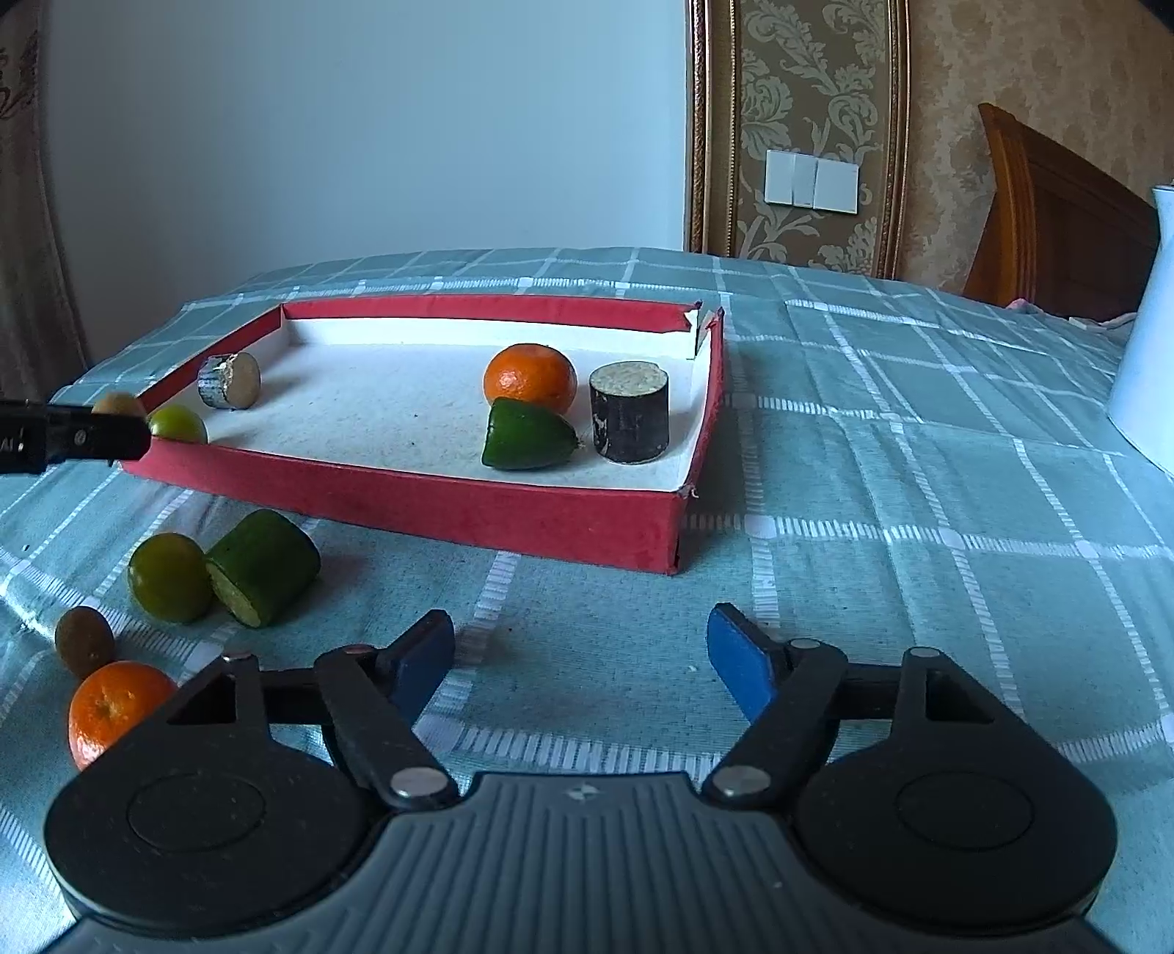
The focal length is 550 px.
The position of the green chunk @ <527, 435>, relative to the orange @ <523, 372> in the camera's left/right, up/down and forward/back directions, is 0.004 metres to the right, 0.031 metres down and 0.020 metres back.
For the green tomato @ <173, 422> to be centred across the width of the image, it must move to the right.
